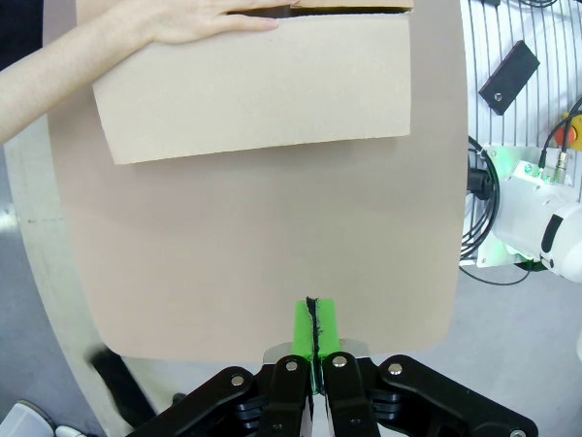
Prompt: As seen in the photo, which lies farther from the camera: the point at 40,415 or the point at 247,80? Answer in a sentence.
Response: Of the pair the point at 40,415 and the point at 247,80, the one farther out is the point at 40,415.

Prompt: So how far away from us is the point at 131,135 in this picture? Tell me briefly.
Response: The depth of the point at 131,135 is 344mm.

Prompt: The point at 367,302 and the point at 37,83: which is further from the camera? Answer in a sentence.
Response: Out of the point at 367,302 and the point at 37,83, the one further from the camera is the point at 367,302.

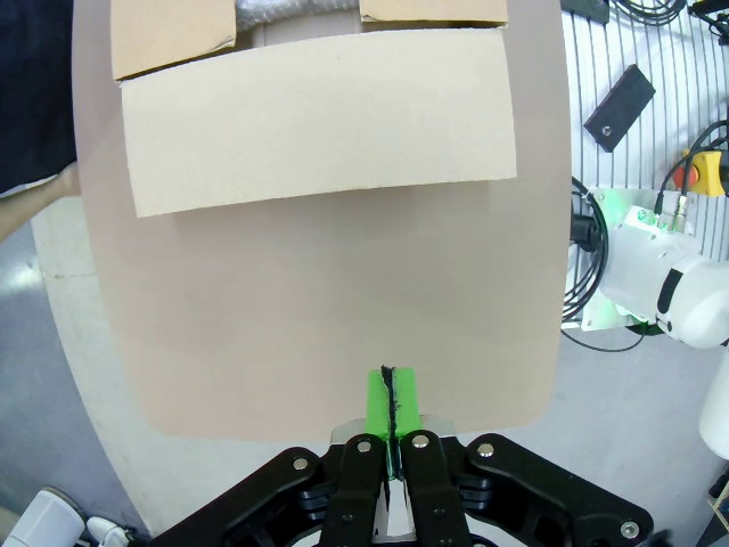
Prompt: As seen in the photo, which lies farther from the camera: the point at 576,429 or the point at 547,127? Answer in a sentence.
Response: Of the pair the point at 576,429 and the point at 547,127, the one farther out is the point at 576,429.

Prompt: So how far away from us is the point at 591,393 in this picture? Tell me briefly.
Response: The depth of the point at 591,393 is 1467mm.

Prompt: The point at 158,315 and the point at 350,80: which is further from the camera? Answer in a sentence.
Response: Out of the point at 158,315 and the point at 350,80, the one further from the camera is the point at 158,315.

